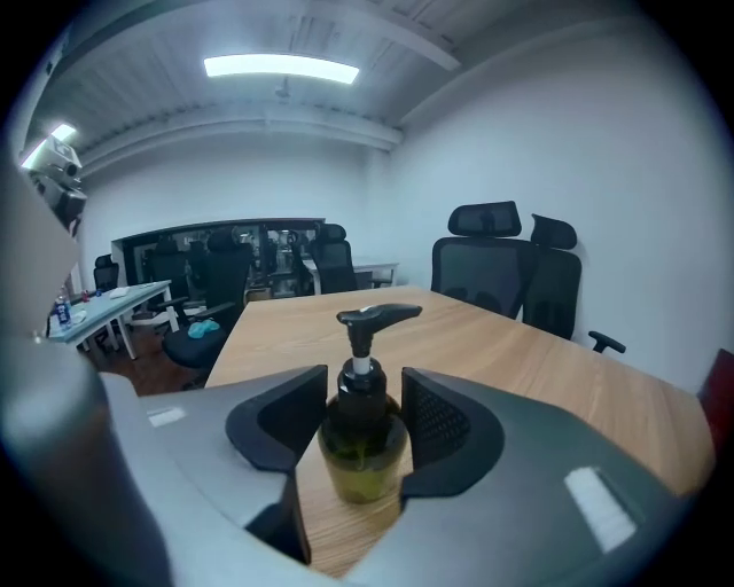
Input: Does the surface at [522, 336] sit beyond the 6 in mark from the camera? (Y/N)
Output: Y.
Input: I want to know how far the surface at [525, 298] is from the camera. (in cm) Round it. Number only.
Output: 49
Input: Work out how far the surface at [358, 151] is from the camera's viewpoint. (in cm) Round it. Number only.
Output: 207
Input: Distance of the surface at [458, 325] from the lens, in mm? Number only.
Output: 389
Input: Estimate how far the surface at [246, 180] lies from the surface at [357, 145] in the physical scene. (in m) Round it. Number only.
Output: 1.58
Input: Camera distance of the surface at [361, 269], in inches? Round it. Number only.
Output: 63
